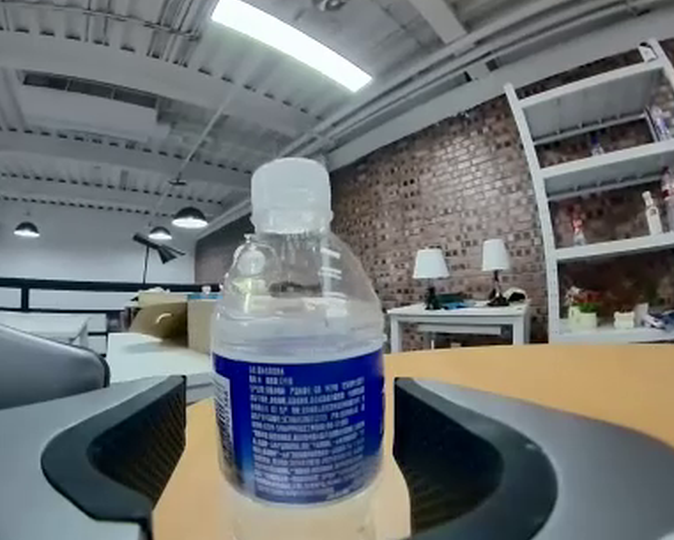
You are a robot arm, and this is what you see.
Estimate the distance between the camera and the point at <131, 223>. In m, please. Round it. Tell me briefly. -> 4.1 m, roughly.
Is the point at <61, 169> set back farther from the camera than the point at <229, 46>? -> yep
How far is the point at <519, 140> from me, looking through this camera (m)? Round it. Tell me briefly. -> 1.8 m from the camera.
